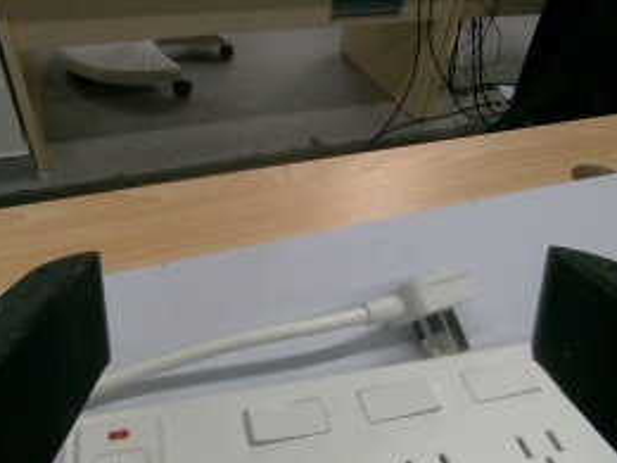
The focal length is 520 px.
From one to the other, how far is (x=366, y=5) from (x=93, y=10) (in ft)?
2.296

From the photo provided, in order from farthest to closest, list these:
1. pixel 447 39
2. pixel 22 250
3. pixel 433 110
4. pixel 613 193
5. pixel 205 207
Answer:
pixel 433 110 → pixel 447 39 → pixel 613 193 → pixel 205 207 → pixel 22 250

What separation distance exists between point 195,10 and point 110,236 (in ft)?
3.633

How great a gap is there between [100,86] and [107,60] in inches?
4.81

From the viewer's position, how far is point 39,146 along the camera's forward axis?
50.86 inches

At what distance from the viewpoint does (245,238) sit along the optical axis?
326mm

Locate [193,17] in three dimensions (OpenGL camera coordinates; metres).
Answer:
(-0.287, 0.530, -1.271)

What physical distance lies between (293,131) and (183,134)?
1.130 ft

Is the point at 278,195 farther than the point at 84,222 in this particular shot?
Yes

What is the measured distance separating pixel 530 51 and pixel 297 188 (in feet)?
4.290

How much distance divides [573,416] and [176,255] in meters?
0.216

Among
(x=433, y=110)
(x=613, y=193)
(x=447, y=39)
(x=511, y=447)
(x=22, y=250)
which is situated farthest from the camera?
(x=433, y=110)

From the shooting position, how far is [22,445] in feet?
0.218

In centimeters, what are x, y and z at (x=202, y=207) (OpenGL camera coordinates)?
(-7.1, 1.6, -34.2)

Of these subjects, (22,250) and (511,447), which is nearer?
(511,447)

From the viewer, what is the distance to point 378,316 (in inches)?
9.08

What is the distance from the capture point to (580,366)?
0.090m

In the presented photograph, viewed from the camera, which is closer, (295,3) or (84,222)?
(84,222)

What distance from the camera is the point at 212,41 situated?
198.0 cm

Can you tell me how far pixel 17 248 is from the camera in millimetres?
294

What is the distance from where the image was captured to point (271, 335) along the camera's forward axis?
0.215m

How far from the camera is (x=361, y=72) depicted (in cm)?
203.4

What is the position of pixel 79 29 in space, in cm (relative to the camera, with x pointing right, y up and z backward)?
(-54.6, 48.1, -119.4)
